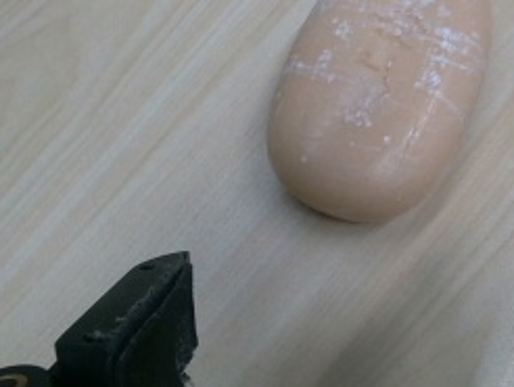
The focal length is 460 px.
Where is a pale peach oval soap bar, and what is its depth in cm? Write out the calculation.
Pixel: (387, 61)
Edge pixels: (283, 69), (464, 125)
Size in the image = sqrt((464 - 283)^2 + (125 - 69)^2) = 189 px
Actual size: about 5.6 cm
Depth = focal length * actual size / size in the image = 460 * 5.6 / 189 = 13.6 cm
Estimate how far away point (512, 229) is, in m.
0.14
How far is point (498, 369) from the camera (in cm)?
13.7
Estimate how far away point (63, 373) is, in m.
0.07
